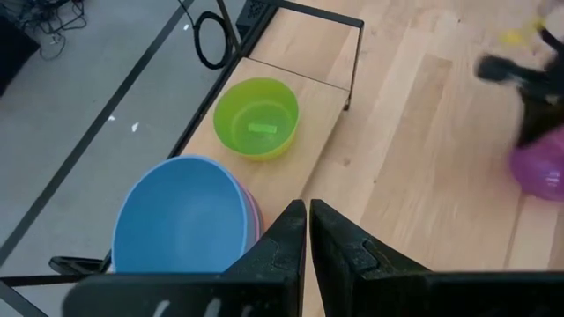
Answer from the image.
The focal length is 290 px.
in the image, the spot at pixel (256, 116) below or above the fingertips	above
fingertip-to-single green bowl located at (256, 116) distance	34.7 cm
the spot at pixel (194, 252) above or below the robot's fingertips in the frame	below
